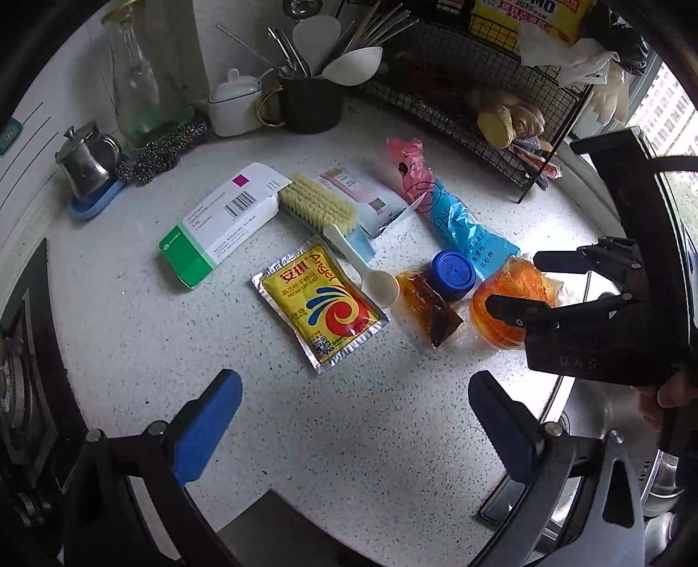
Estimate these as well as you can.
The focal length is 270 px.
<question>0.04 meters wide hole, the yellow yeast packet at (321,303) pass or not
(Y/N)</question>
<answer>N</answer>
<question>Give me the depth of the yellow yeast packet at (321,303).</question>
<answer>Around 0.221 meters.</answer>
